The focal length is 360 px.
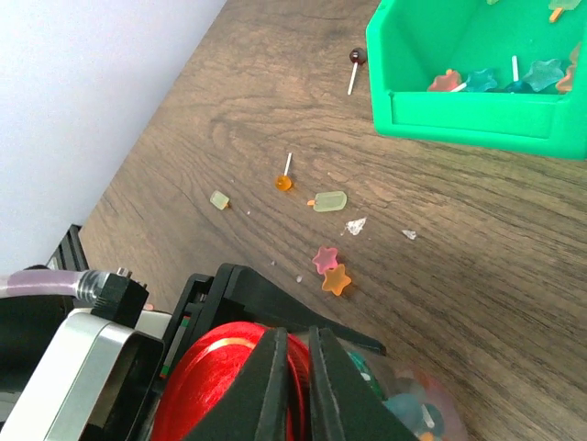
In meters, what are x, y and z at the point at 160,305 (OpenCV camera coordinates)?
(-0.141, 0.091, 0.381)

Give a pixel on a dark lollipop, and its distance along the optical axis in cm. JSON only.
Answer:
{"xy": [356, 57], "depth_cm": 32.2}

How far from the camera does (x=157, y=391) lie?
0.155 metres

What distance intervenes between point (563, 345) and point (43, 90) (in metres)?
0.708

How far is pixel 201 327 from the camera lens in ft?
0.544

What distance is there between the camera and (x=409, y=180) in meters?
0.249

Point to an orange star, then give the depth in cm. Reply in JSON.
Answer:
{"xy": [337, 279], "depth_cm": 24.9}

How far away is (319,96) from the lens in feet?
1.147

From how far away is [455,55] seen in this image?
0.262 m

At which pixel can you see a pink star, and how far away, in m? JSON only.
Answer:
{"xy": [324, 258], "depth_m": 0.264}

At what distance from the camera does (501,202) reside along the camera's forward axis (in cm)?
20.5

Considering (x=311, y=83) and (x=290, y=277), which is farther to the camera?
(x=311, y=83)

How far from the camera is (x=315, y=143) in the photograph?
0.327 meters

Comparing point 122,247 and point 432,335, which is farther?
point 122,247

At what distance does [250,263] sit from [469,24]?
0.256m

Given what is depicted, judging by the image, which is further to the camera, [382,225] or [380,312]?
[382,225]

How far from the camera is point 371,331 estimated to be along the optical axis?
0.734 feet

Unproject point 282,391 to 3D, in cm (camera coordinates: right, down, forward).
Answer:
(-0.2, 3.3, 6.8)

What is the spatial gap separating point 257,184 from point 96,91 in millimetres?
431

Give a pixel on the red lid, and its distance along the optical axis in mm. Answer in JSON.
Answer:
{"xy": [211, 386], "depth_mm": 107}

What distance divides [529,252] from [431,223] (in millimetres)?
56

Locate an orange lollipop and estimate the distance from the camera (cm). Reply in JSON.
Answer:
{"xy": [284, 182], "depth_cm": 31.8}
